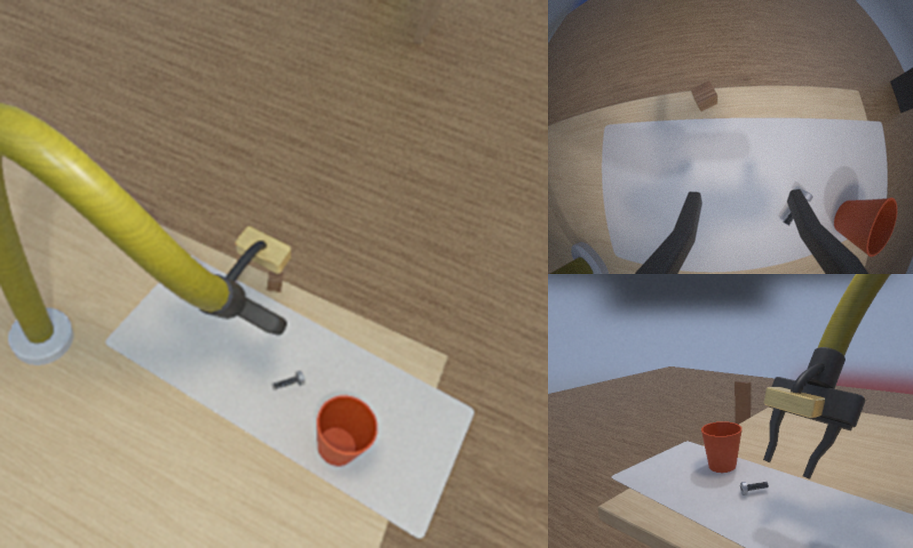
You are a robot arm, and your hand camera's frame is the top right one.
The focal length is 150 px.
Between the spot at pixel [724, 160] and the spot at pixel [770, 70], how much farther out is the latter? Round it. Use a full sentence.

The extra depth of the spot at pixel [770, 70] over the spot at pixel [724, 160] is 103 cm.

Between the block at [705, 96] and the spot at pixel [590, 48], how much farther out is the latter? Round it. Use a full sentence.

The extra depth of the spot at pixel [590, 48] over the block at [705, 96] is 101 cm.

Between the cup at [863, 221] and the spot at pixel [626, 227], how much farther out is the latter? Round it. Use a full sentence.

The extra depth of the spot at pixel [626, 227] over the cup at [863, 221] is 4 cm.

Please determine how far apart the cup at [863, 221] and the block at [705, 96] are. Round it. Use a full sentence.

The actual distance between the cup at [863, 221] and the block at [705, 96] is close to 25 cm.

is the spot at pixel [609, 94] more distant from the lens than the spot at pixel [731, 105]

yes

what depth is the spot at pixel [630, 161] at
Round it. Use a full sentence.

From the lens, the spot at pixel [630, 161] is about 17 cm away.

